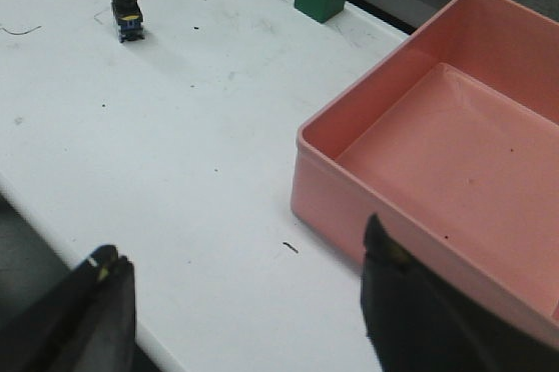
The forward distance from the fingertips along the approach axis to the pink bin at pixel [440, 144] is 38 centimeters.
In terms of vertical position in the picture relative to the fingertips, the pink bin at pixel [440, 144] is further up.
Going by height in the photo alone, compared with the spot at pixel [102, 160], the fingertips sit lower.
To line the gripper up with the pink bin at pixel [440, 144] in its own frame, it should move 20 centimeters right and 11 centimeters down.
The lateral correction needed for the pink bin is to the right.
